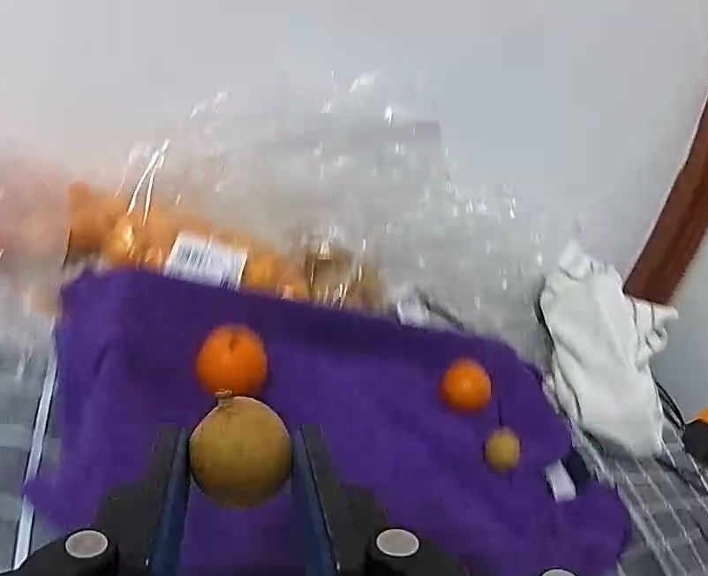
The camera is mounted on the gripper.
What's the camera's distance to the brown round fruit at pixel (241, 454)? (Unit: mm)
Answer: ~108 mm
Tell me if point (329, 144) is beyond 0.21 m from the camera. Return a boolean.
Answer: true
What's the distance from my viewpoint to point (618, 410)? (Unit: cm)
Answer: ~44 cm
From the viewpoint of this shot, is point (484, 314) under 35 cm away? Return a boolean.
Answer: false
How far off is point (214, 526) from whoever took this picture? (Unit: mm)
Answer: ~222 mm
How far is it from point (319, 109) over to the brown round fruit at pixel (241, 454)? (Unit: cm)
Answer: ~41 cm
